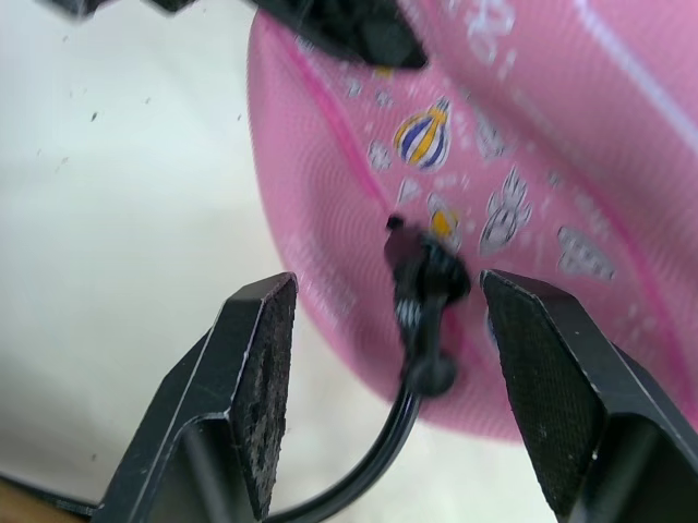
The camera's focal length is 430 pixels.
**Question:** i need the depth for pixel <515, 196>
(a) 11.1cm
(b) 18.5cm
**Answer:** a

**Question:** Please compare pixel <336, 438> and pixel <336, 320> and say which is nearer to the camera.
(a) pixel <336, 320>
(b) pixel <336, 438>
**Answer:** a

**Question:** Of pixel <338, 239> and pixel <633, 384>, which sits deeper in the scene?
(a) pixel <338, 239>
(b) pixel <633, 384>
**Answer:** a

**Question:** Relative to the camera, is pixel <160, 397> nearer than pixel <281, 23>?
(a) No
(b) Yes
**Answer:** b

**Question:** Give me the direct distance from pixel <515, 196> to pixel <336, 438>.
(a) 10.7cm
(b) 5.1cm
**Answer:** a

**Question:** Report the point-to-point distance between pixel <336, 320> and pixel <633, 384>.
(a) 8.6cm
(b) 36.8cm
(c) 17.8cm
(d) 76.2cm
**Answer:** a

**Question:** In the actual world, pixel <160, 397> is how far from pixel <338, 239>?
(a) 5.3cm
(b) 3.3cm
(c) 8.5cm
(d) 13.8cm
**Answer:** c

